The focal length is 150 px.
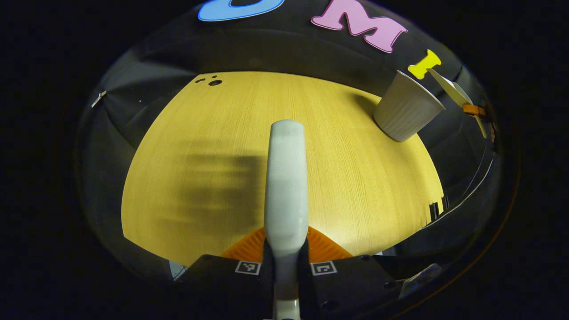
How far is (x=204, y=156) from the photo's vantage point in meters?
0.254

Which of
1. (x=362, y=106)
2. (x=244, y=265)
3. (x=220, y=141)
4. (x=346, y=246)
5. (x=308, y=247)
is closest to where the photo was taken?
(x=244, y=265)

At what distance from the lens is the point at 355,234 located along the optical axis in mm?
209

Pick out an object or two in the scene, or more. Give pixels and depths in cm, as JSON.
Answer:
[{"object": "broom handle", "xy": [286, 178], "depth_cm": 11.8}, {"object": "table", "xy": [213, 133], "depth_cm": 28.7}]

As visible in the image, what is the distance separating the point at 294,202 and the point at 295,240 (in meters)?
0.035

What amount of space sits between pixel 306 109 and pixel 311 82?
0.219 meters

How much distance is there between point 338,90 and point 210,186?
22.82 inches

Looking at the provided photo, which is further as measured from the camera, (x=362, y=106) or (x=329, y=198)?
(x=362, y=106)

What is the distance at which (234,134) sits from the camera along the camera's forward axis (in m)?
0.292

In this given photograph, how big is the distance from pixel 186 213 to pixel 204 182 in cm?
7.5

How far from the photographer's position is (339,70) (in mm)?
432

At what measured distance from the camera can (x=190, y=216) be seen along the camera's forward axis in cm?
19.0

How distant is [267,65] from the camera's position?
45.0cm

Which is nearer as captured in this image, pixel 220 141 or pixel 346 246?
pixel 346 246

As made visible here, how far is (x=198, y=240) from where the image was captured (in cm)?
17.0

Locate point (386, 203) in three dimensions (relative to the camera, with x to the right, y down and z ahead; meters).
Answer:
(0.230, 0.104, 0.247)

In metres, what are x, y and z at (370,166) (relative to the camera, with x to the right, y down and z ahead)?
(0.205, 0.011, 0.293)

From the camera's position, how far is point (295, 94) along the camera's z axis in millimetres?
406
